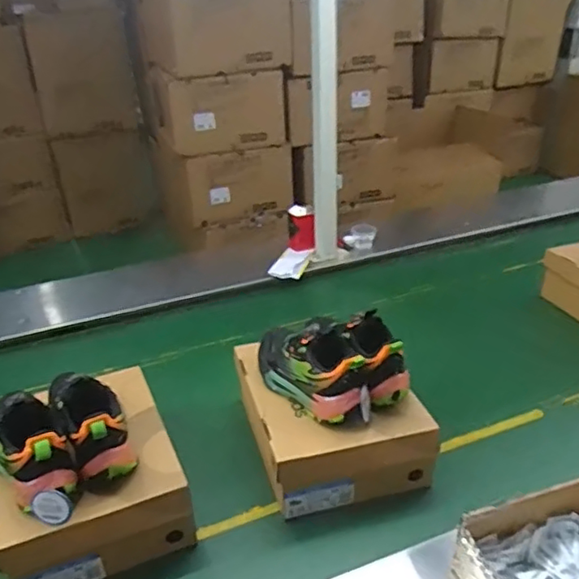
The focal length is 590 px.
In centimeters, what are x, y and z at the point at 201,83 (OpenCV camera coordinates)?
(-37.7, -88.1, 256.6)

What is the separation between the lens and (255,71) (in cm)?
264.2

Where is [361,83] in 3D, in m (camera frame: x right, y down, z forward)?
(0.333, -0.956, 2.807)

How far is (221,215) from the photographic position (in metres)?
2.777

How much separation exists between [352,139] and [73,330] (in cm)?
187.0

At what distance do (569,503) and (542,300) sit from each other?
2.425 ft

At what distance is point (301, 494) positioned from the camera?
830mm

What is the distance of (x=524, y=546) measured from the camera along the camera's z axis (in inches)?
28.38

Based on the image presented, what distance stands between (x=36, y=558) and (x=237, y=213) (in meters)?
2.244

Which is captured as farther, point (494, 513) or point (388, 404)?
point (388, 404)

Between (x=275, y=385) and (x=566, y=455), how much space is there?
1.549ft

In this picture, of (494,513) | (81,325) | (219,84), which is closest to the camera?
(494,513)

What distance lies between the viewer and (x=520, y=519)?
71.6 cm

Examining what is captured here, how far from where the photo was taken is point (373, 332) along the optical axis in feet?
2.850

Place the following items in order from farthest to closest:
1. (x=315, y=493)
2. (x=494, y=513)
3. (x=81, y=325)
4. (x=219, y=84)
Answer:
(x=219, y=84) > (x=81, y=325) > (x=315, y=493) > (x=494, y=513)

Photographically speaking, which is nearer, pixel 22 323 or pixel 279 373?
pixel 279 373

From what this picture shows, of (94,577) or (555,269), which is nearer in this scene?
(94,577)

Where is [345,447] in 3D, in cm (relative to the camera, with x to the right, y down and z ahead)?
(7.8, 22.0, 82.5)

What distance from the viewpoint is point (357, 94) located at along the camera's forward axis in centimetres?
279.8

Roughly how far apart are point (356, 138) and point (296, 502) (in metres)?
2.264

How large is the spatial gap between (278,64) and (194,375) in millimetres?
1892

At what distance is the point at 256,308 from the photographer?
1.449m

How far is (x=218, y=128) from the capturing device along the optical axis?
2687 millimetres
